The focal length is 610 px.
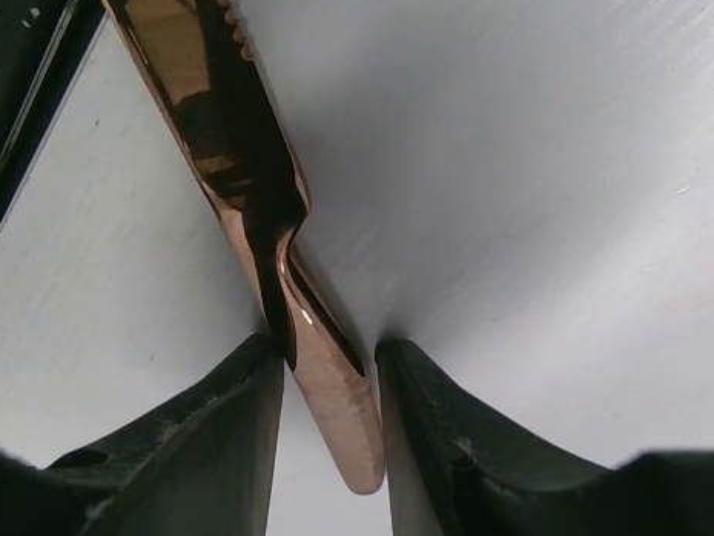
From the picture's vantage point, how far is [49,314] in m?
0.14

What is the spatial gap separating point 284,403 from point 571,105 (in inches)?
4.09

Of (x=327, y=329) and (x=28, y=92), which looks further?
(x=327, y=329)

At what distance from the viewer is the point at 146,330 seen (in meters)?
0.15

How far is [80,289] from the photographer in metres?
0.14

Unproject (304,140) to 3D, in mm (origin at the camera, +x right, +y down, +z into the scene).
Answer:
(-10, -24, 113)

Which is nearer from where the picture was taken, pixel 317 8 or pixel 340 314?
pixel 317 8

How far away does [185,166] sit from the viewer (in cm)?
11.7

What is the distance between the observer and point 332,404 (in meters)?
0.15

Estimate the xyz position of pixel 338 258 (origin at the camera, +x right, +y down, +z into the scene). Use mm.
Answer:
(-4, -2, 131)

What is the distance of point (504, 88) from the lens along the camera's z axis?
0.347ft

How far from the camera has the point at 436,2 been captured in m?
0.10

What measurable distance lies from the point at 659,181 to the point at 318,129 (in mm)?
66

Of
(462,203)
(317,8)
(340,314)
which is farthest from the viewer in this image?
(340,314)

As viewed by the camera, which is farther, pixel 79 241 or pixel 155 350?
pixel 155 350

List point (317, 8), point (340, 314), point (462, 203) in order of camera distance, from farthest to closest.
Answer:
1. point (340, 314)
2. point (462, 203)
3. point (317, 8)

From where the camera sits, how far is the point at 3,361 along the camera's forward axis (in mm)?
156

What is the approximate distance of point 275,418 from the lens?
0.443 feet

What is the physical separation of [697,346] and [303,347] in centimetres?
9.4

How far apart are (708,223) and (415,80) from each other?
0.222ft

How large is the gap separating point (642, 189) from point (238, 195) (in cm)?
7.8

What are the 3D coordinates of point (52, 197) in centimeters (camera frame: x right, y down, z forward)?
(-6.3, -1.5, 12.2)

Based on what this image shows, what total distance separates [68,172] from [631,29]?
0.11 m
